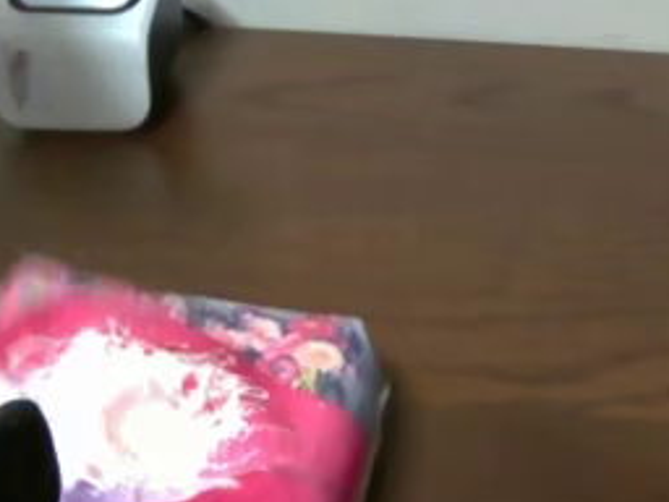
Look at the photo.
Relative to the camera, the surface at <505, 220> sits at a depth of 0.415 meters.
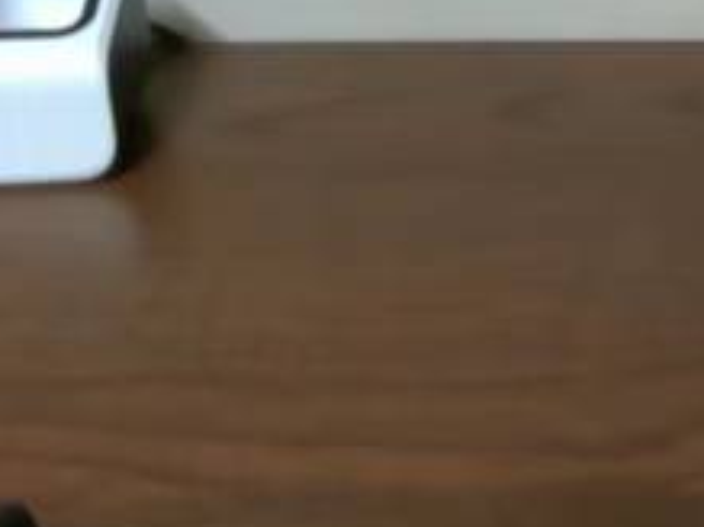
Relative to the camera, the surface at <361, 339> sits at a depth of 0.390 meters.
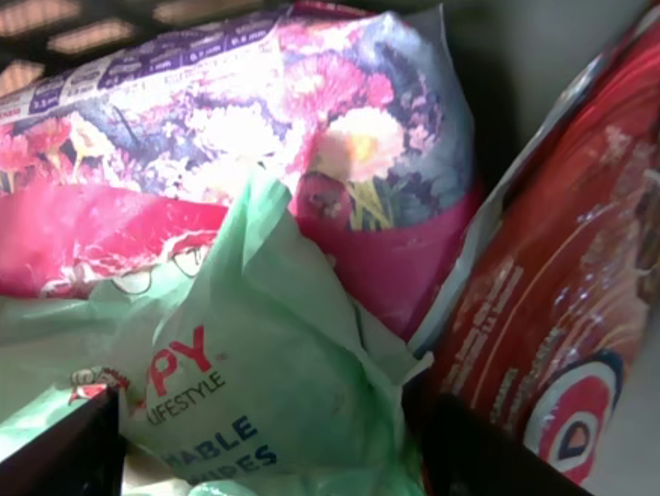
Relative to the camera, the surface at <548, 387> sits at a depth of 0.098 meters.
